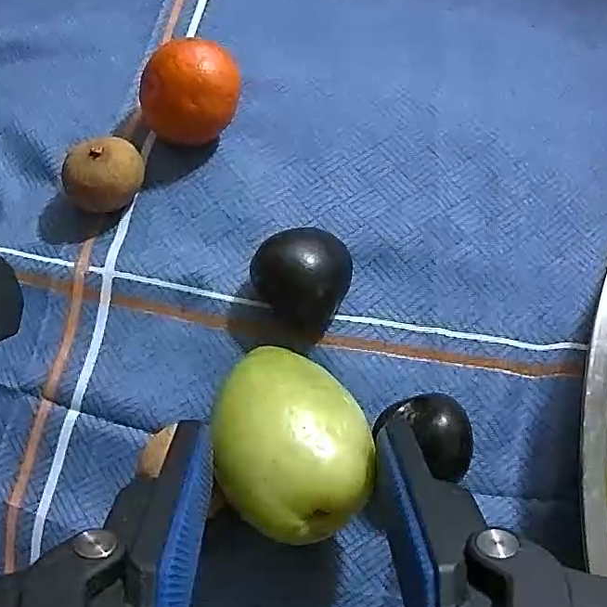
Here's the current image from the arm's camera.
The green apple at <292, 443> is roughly 4.2 cm across.
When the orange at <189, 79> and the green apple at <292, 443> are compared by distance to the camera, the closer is the green apple.
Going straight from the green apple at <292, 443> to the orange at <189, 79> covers 11.2 cm.
